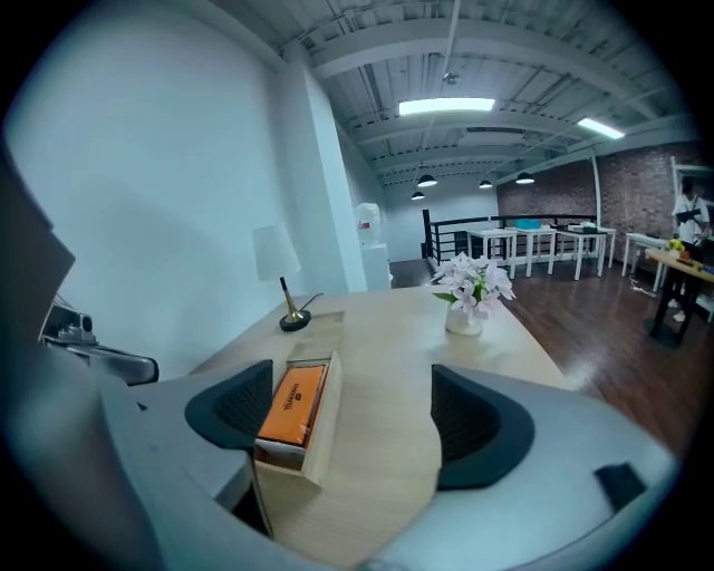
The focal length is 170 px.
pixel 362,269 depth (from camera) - 156.6 cm
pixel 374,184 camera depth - 395.1 cm
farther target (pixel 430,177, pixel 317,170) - Pixel 430,177
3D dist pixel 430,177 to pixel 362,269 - 316.1 cm
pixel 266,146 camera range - 75.5 cm
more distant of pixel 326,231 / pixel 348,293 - Pixel 326,231
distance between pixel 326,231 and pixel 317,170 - 40.9 cm
